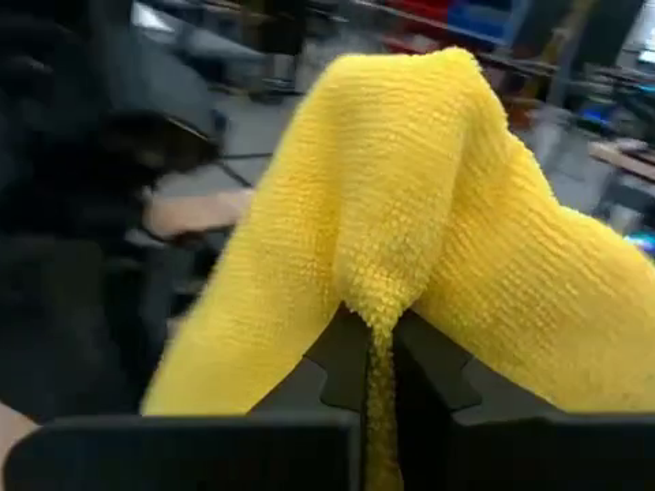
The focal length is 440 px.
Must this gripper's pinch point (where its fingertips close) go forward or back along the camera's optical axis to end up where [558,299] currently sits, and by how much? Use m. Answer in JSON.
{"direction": "back", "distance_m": 0.022}

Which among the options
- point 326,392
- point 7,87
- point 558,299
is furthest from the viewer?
point 7,87

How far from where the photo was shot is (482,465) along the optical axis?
0.05 metres

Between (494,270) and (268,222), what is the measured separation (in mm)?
51

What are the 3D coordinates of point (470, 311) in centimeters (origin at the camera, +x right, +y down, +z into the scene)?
(3.0, 1.4, 9.3)

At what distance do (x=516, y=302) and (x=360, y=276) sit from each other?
32 millimetres

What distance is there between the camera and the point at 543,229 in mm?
89

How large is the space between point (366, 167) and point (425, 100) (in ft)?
0.06

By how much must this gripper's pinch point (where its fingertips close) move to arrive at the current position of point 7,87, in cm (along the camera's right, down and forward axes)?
(-12.3, -7.3, 4.5)

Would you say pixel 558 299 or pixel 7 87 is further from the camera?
pixel 7 87

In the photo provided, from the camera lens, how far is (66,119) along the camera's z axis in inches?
6.07

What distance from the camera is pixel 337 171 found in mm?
99

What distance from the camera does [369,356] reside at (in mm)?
78

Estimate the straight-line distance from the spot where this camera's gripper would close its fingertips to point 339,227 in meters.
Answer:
0.03

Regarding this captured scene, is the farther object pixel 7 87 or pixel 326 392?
pixel 7 87

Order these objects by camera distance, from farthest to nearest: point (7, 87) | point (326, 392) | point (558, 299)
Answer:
point (7, 87) → point (558, 299) → point (326, 392)

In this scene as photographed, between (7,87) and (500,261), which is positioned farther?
(7,87)

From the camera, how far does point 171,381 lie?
106mm

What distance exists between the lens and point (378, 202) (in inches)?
3.61

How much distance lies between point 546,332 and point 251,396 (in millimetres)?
65

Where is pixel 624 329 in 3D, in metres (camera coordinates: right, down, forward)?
(0.058, 0.016, 0.084)

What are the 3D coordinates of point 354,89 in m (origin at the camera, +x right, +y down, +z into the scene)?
(0.006, -0.034, 0.097)

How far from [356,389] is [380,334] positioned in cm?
2.7

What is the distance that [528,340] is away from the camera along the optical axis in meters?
0.09

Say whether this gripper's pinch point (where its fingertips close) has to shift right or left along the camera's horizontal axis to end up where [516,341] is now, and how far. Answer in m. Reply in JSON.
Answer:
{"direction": "right", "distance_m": 0.026}

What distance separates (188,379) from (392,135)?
0.234ft

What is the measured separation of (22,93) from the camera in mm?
154
